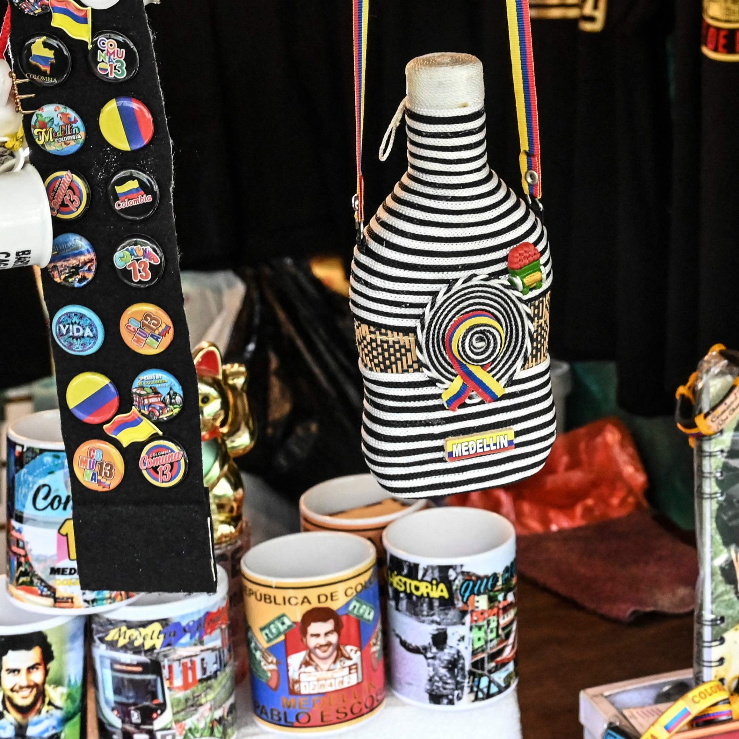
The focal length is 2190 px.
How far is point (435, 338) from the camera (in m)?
0.909
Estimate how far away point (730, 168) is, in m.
1.423
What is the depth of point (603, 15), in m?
1.565
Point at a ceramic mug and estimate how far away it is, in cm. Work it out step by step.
Location: (452, 606)
Edge pixels: (450, 507), (454, 704)
Span in pixels = sqrt((454 - 450)^2 + (704 - 507)^2) = 197 px
Physical span ≈ 9.9 cm
Distance = focal length * physical span / span in pixels = 2190 * 9.9 / 197 = 110.1 cm
